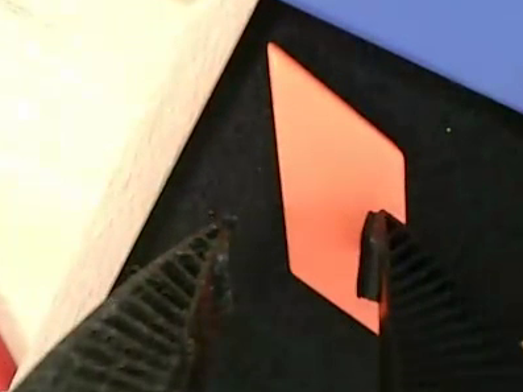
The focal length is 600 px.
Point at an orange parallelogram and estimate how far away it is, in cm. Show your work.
Pixel: (332, 174)
Endpoints: (282, 192), (405, 180)
Span in pixels = √((405 − 282)² + (192 − 180)²) = 124 px
Physical span ≈ 2.6 cm
Distance from the camera = focal length × physical span ÷ span in pixels = 600 × 2.6 ÷ 124 = 12.6 cm
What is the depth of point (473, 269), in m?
0.14
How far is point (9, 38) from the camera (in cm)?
12.0
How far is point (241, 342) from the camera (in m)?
0.15
